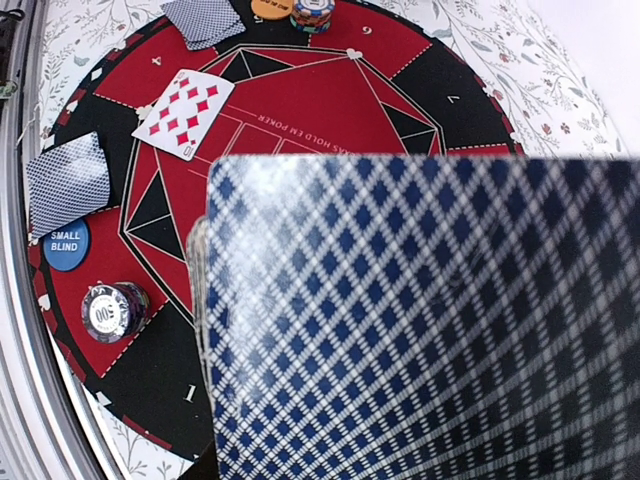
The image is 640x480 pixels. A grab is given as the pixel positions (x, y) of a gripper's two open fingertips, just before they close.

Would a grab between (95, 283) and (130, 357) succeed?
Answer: Yes

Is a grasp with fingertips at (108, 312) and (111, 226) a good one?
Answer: No

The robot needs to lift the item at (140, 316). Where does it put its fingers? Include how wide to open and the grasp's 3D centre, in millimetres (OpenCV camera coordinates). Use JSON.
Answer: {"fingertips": [[122, 357], [123, 267]], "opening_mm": 67, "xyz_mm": [-147, 54, 218]}

